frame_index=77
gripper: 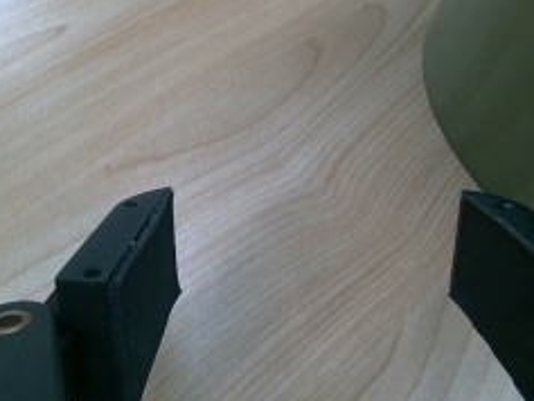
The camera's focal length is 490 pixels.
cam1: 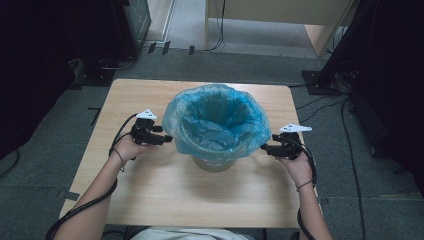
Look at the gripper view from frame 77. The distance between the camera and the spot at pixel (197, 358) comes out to 13 cm.
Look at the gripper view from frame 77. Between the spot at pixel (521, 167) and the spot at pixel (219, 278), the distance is 10 cm.
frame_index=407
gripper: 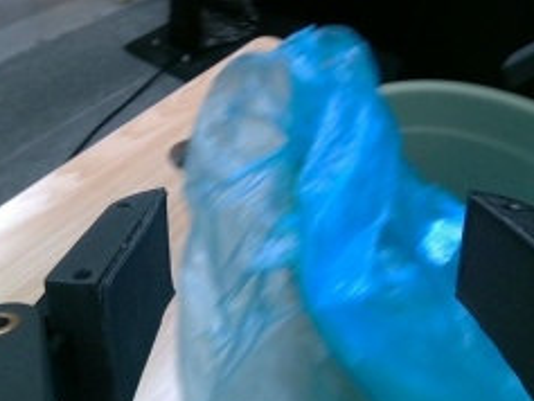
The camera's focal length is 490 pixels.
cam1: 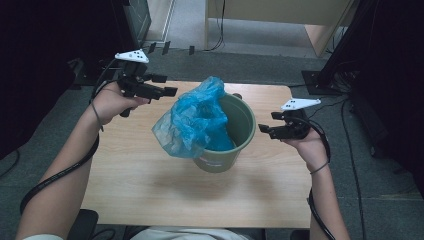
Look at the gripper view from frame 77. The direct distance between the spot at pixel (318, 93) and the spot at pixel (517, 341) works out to 12 cm.
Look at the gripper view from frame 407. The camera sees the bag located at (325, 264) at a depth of 18 cm.
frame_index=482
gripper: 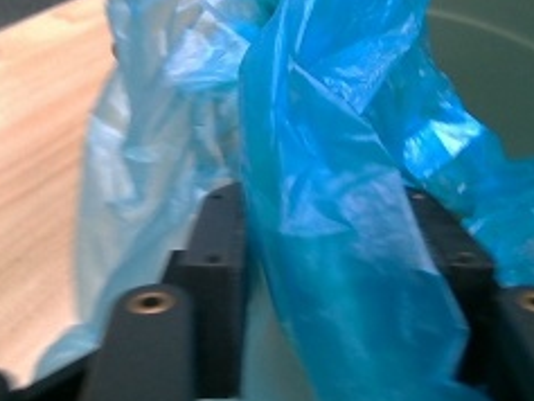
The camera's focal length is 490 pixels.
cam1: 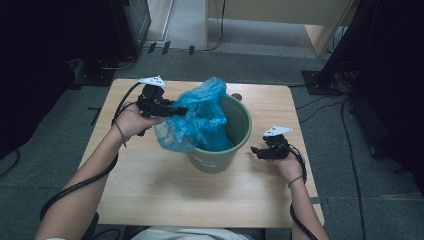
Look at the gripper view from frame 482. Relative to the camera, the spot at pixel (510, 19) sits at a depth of 23 cm.
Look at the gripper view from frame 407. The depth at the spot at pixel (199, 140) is 24 cm.
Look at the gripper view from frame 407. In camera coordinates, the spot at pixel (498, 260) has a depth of 9 cm.
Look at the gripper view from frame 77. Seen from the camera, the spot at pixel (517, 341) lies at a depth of 8 cm.
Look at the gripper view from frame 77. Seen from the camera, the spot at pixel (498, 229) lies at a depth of 9 cm.
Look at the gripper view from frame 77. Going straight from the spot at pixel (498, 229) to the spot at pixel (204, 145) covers 10 cm.
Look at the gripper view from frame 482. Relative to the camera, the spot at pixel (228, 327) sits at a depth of 8 cm.
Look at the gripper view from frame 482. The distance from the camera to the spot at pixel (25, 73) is 37 cm.
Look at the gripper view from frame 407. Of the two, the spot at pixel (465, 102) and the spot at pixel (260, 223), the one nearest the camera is the spot at pixel (260, 223).
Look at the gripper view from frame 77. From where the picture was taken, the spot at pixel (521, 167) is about 16 cm away.
